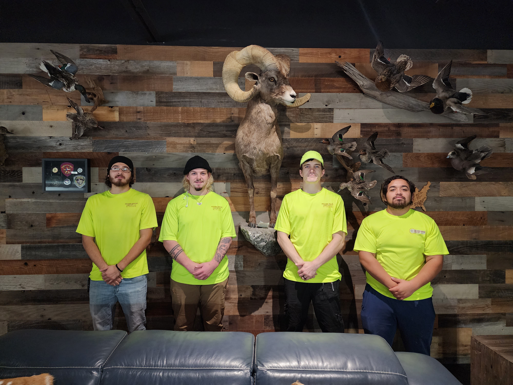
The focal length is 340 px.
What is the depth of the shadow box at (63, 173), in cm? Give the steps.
Opposite edges: (42, 175), (90, 175)
Real size: about 40.2 cm
Apparent size = 90 - 42 = 48 px
Depth = focal length * real size / apparent size = 340 * 40.2 / 48 = 284.8 cm
